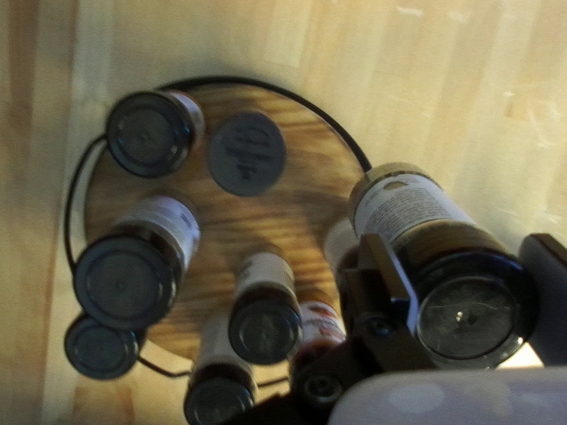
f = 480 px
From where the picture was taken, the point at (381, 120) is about 38.6 cm away.
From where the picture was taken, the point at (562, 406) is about 7.5 cm away.
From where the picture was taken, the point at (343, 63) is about 37.4 cm away.
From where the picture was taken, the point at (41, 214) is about 38.7 cm away.
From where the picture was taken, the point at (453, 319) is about 14.7 cm away.
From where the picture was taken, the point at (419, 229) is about 16.6 cm away.
